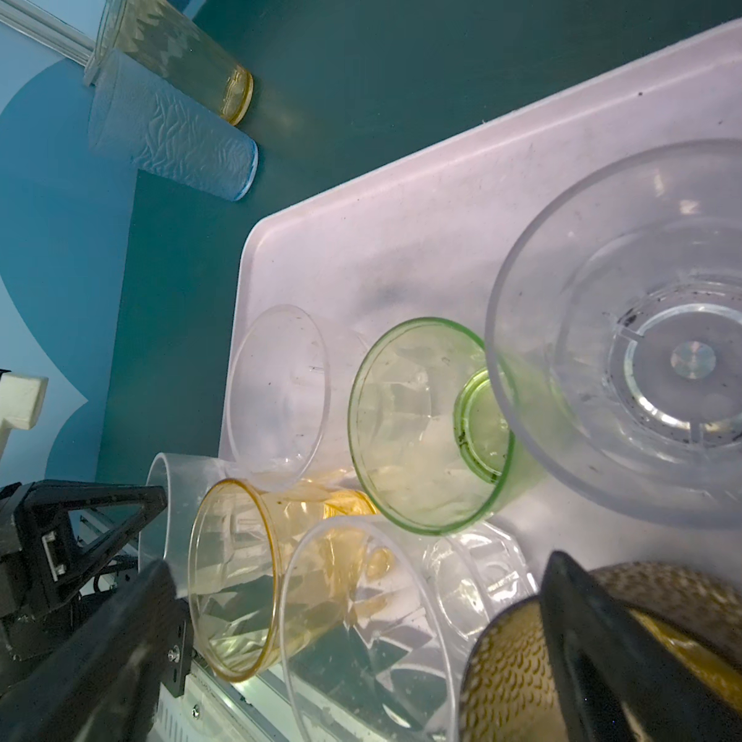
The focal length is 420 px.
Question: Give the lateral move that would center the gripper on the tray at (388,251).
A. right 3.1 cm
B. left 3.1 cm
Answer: A.

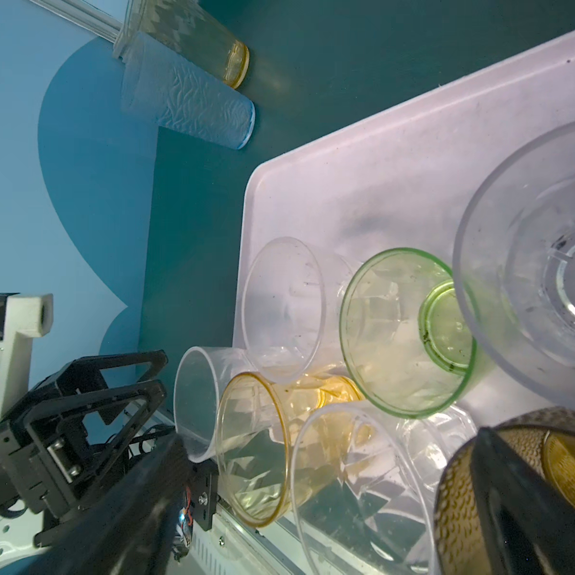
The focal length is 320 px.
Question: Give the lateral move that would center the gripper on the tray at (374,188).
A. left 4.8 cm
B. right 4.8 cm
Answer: B.

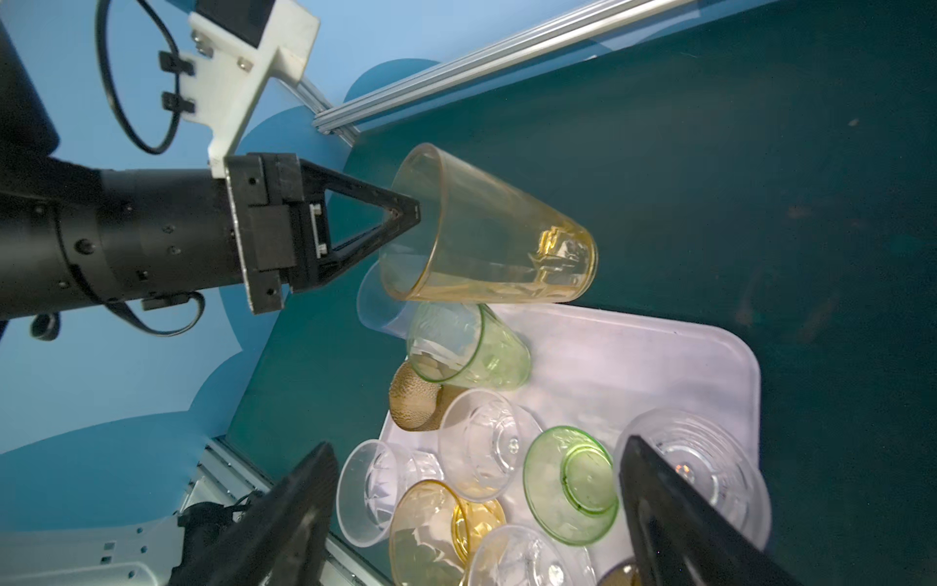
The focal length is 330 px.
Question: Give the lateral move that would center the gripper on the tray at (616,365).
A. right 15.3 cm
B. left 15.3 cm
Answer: A.

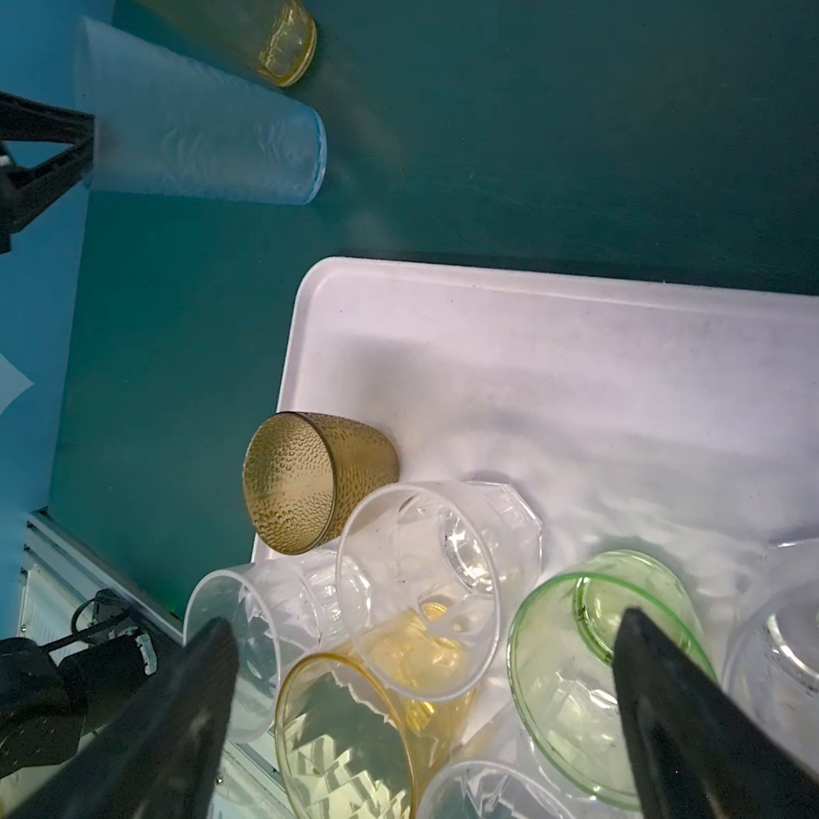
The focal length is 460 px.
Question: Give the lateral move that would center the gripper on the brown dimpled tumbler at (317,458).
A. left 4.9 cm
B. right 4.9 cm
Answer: A.

